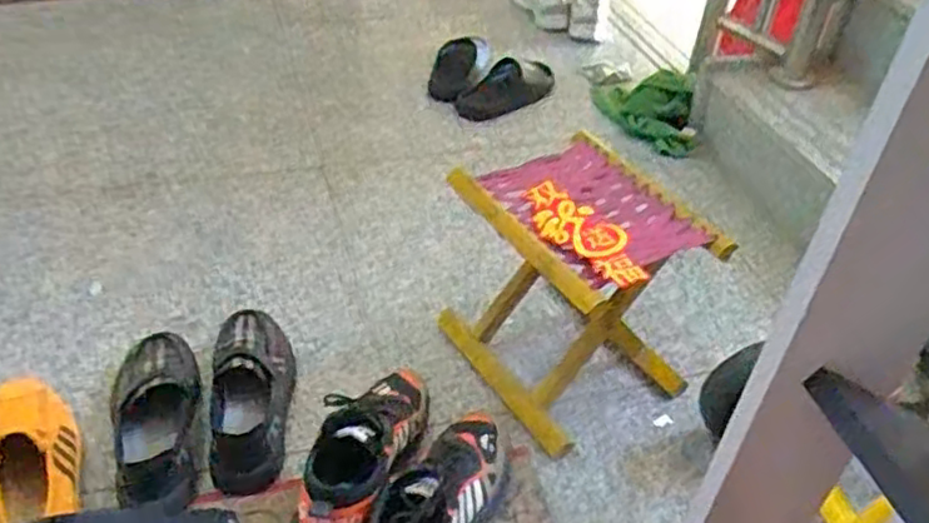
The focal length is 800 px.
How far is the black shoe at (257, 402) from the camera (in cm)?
98.0
